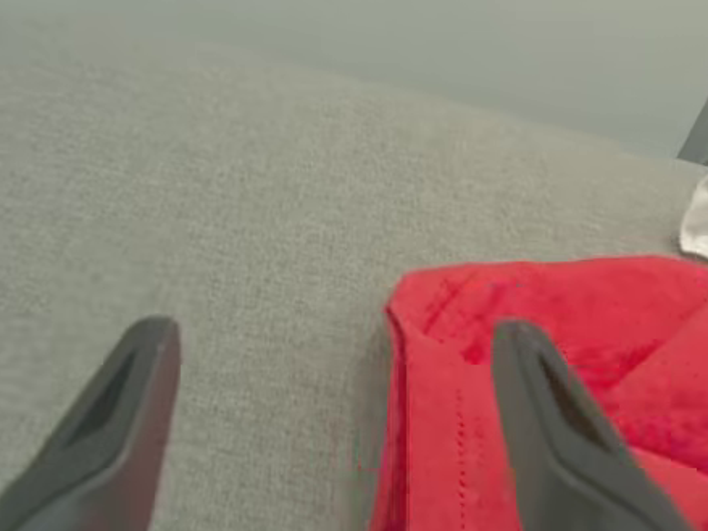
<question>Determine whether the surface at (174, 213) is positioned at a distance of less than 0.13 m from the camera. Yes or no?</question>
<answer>No</answer>
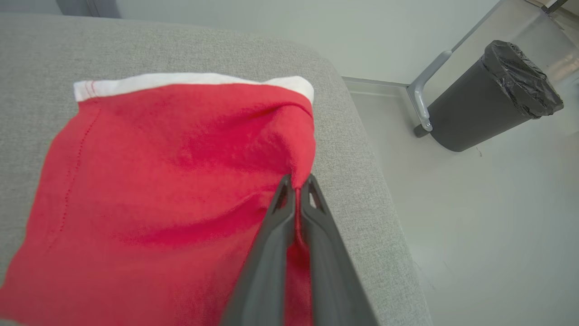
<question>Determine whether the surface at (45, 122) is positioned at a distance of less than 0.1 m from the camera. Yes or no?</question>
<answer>No</answer>
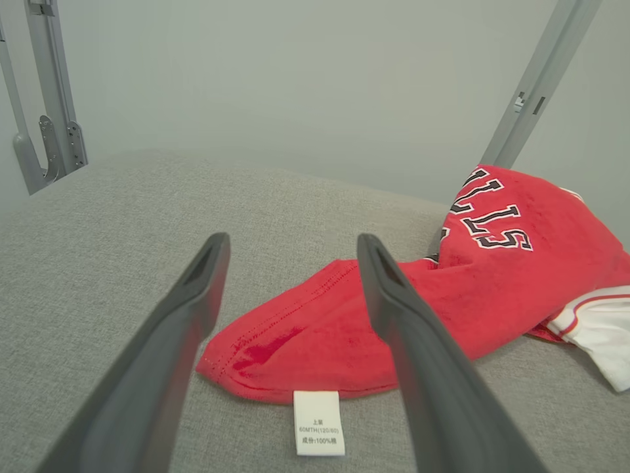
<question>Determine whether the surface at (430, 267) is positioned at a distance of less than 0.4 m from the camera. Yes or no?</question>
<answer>Yes</answer>
